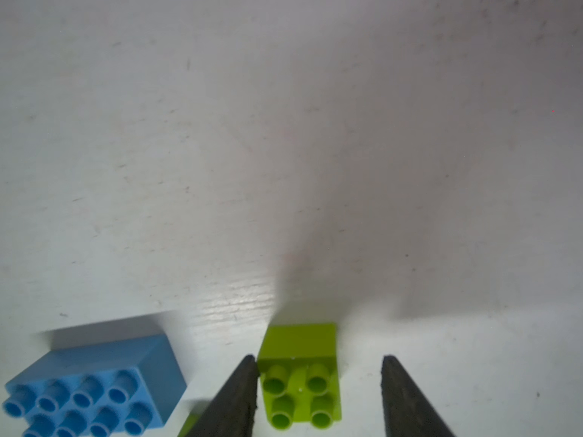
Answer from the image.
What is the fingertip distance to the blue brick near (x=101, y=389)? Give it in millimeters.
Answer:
89 mm.
